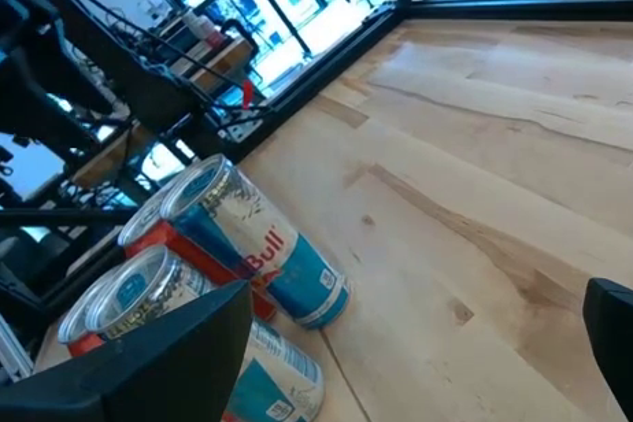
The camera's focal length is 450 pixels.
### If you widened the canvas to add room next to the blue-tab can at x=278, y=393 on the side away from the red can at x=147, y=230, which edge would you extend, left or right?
right

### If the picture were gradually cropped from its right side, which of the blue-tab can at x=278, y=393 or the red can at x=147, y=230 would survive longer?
the red can

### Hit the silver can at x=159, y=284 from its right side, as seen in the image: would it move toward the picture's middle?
no

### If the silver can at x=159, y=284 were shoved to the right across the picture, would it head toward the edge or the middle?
the middle

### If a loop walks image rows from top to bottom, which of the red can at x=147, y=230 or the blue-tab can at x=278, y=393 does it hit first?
the red can

